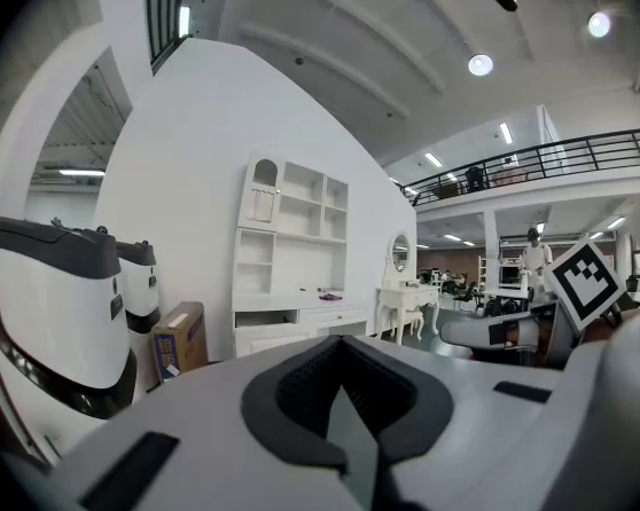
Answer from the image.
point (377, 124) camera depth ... 427 cm
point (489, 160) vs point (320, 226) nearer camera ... point (320, 226)
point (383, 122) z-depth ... 417 cm
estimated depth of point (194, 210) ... 123 cm
